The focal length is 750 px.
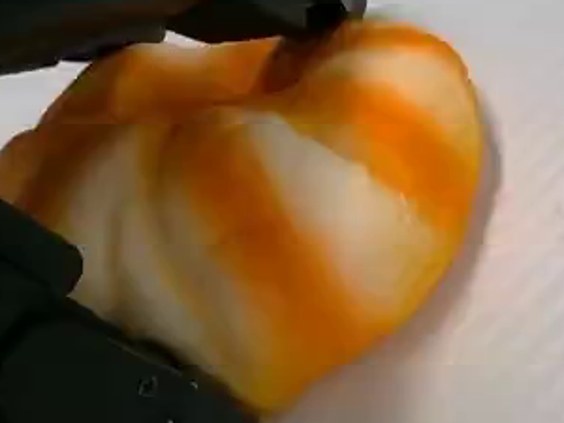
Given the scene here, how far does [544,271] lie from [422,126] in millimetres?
31

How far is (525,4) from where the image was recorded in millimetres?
157

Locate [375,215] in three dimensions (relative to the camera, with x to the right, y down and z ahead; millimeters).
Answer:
(14, 1, 119)

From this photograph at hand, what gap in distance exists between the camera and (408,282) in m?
0.121

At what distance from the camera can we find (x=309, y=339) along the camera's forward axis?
118 mm

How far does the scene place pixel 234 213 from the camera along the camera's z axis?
11.4 centimetres

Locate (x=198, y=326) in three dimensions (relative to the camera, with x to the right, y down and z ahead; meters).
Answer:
(-0.013, 0.018, 0.115)

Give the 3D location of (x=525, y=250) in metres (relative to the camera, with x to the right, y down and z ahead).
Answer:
(0.040, 0.007, 0.128)

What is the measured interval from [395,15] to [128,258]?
0.094 meters

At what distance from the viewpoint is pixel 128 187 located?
116 mm

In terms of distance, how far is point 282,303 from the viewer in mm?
116

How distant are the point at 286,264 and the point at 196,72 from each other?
47 millimetres

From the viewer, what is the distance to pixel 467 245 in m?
0.134

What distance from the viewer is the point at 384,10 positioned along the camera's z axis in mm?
177

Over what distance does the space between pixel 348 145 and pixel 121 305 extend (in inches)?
1.74

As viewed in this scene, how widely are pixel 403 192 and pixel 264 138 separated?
0.079 feet

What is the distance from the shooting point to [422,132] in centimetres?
12.5

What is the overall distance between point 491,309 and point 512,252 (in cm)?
1.1
